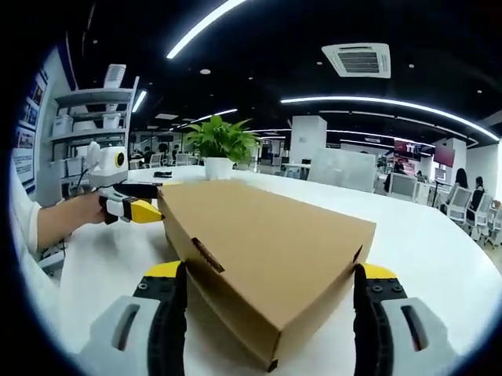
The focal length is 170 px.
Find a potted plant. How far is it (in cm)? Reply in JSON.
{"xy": [220, 141], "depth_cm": 70.7}
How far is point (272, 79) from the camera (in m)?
2.910
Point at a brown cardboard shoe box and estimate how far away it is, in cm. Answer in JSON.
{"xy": [271, 258], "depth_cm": 9.1}
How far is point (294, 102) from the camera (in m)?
4.044
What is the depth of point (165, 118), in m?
4.818
